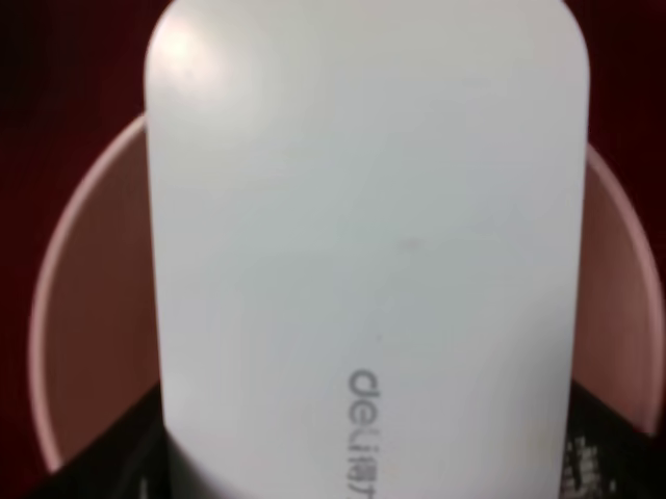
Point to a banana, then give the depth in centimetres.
No banana in view, so I can't say.
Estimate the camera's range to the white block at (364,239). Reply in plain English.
8.5 centimeters or so.
